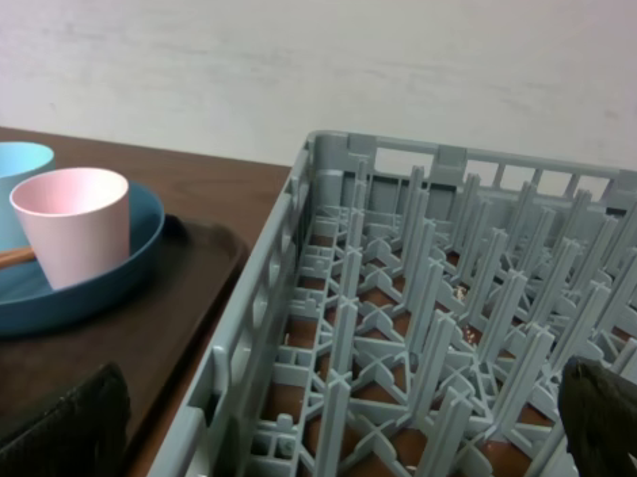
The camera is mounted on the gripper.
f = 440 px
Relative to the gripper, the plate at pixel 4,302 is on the left.
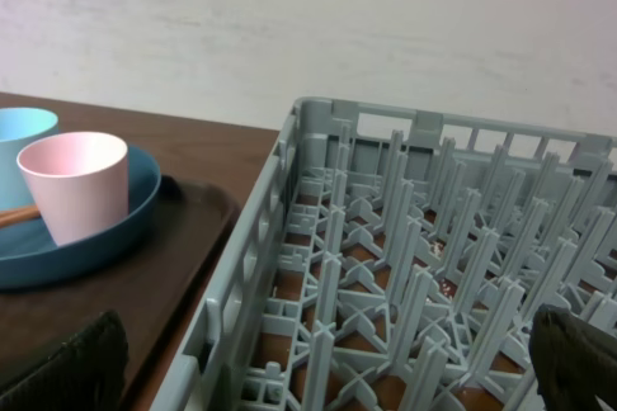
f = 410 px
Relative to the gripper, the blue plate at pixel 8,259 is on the left.
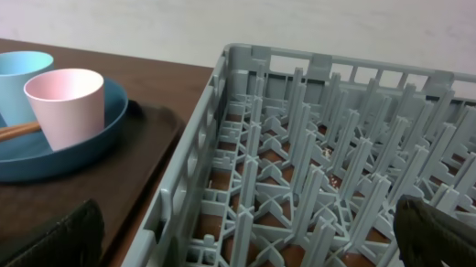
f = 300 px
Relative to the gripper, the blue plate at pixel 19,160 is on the left.
